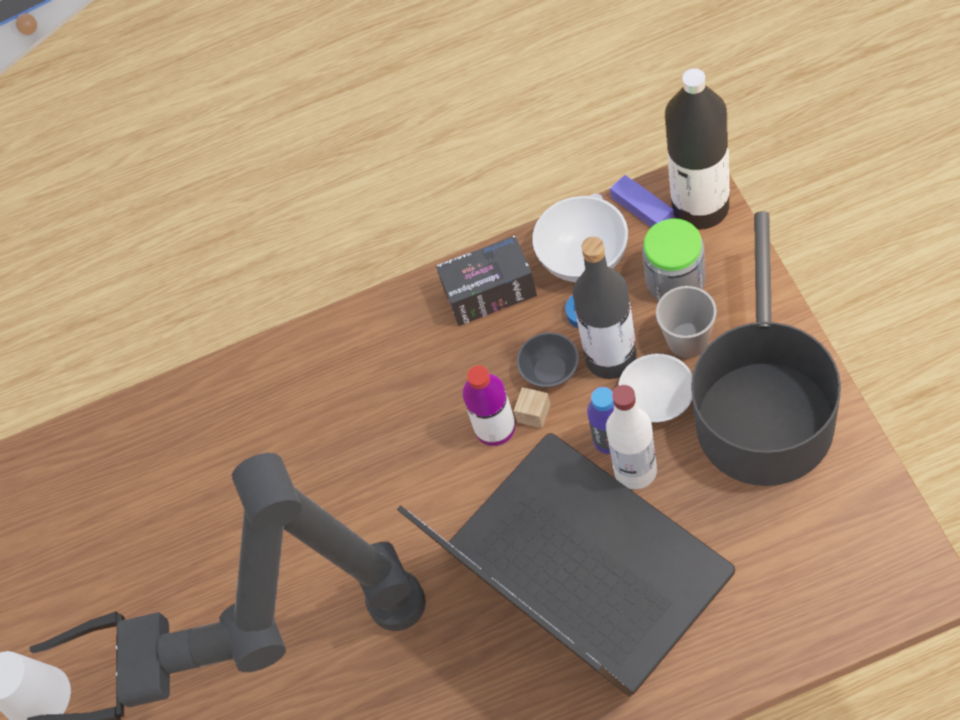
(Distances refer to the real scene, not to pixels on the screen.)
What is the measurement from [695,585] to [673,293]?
0.425 metres

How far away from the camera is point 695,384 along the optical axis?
7.098 ft

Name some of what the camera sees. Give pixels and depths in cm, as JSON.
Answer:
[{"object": "bottle", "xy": [631, 440], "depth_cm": 207.0}]

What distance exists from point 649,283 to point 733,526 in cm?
39.2

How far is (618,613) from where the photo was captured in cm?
210.0

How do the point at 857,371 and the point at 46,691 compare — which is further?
the point at 857,371

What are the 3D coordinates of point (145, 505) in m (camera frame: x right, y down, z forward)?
(-0.493, 0.214, 2.304)

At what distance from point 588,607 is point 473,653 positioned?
0.550 feet

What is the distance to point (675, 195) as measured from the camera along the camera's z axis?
2.342 metres

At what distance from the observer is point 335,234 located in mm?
3230

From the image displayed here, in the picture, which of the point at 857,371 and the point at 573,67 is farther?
the point at 573,67

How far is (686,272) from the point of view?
7.390ft

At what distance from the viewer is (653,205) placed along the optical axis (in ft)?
7.843

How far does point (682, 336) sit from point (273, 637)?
0.740m

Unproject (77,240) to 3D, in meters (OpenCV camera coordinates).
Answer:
(-0.855, -0.254, 3.325)

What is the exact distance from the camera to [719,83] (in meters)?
3.266

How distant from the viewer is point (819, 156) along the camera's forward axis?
3.141 metres

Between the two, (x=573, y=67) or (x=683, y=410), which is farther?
(x=573, y=67)
